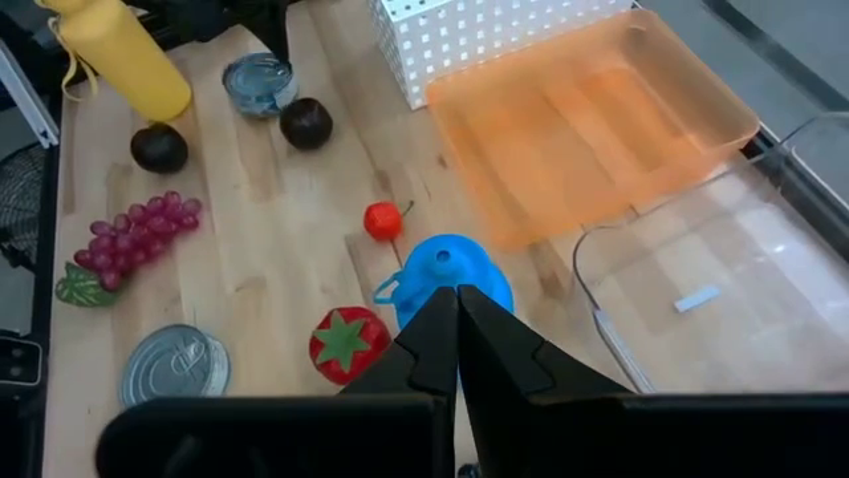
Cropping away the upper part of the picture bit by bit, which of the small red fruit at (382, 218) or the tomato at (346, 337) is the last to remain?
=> The tomato.
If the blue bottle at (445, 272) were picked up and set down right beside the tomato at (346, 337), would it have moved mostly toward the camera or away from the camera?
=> Away from the camera.
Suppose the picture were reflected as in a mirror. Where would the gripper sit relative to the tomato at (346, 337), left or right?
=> Left.
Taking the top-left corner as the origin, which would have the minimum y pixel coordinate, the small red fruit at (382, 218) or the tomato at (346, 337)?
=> The small red fruit.
